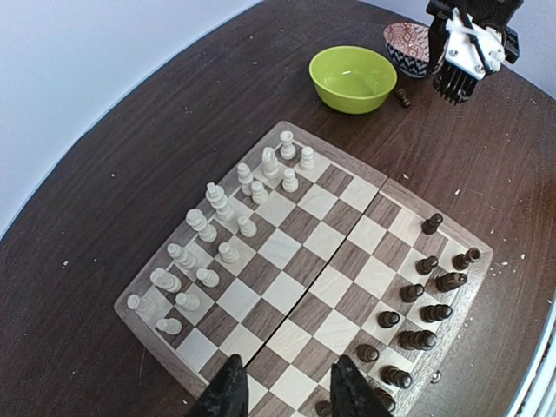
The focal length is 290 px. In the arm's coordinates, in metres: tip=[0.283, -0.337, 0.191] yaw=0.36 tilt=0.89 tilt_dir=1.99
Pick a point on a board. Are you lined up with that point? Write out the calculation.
Board: pixel (299, 261)
Going straight down, the gripper lands at: (302, 359)
Gap right in the picture ≈ -0.002 m
Gap up in the picture ≈ 0.088 m
Picture right, in the arm's axes = (cos(yaw), sin(yaw)) = (cos(0.36), sin(0.36)) = (0.936, 0.352)
Picture up, in the arm's axes = (-sin(yaw), cos(yaw)) = (-0.352, 0.936)
Move = gap right × picture right + gap up × picture up = -0.002 × (0.936, 0.352) + 0.088 × (-0.352, 0.936) = (-0.033, 0.082) m
Goal = tip + move = (0.283, -0.337) + (-0.033, 0.082) = (0.250, -0.255) m
Distance to move = √((-0.033)² + 0.082²) = 0.088 m
Lined up (within 0.02 m)? 0.088 ≥ 0.02, so no
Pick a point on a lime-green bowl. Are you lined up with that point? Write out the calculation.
Lime-green bowl: pixel (354, 79)
Going straight down, the gripper lands at: (302, 359)
Gap right in the picture ≈ 0.081 m
Gap up in the picture ≈ 0.348 m
Picture right, in the arm's axes = (cos(yaw), sin(yaw)) = (cos(0.36), sin(0.36)) = (0.936, 0.352)
Picture up, in the arm's axes = (-sin(yaw), cos(yaw)) = (-0.352, 0.936)
Move = gap right × picture right + gap up × picture up = 0.081 × (0.936, 0.352) + 0.348 × (-0.352, 0.936) = (-0.047, 0.354) m
Goal = tip + move = (0.283, -0.337) + (-0.047, 0.354) = (0.236, 0.017) m
Distance to move = √((-0.047)² + 0.354²) = 0.357 m
Lined up (within 0.02 m)? 0.357 ≥ 0.02, so no
